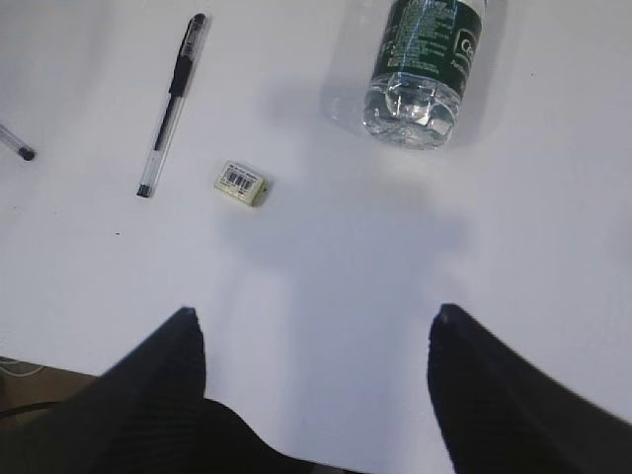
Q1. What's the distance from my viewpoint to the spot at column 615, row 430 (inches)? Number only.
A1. 3

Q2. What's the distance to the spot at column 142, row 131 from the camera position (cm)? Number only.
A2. 38

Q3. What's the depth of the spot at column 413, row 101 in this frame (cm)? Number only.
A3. 29

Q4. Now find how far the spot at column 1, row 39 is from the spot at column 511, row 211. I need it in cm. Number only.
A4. 44

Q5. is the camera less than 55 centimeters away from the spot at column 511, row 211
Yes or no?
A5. yes

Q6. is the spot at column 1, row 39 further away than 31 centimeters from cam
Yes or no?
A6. yes

